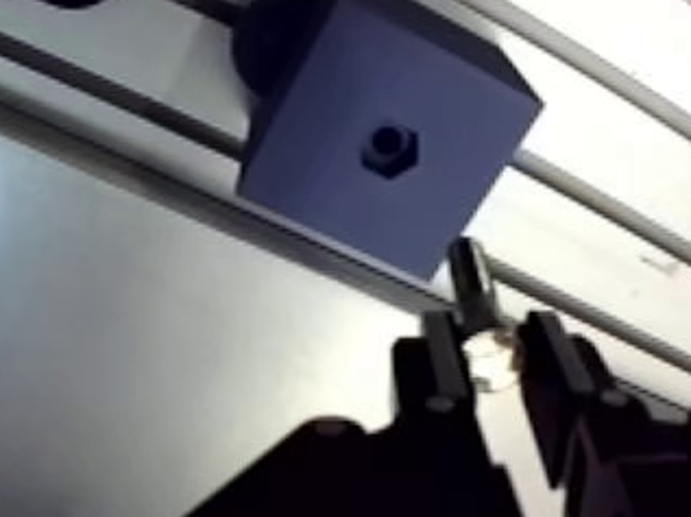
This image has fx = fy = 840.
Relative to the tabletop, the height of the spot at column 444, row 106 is 64 mm.
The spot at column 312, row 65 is 64 mm above the tabletop.
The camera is 312 mm above the tabletop.
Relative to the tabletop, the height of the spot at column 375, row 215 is 64 mm.
